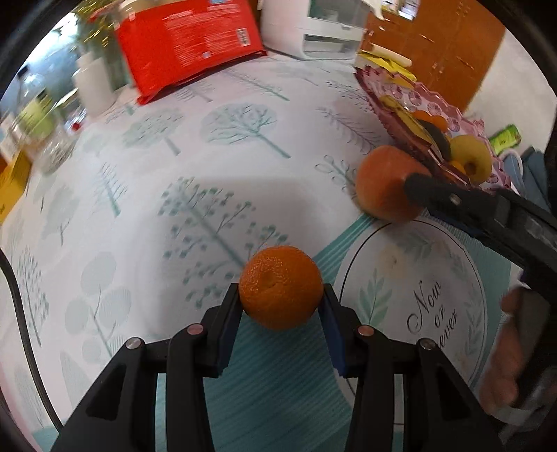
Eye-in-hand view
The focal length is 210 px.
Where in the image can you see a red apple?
(x=383, y=182)
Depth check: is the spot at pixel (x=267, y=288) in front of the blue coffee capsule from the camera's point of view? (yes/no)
can't see any blue coffee capsule
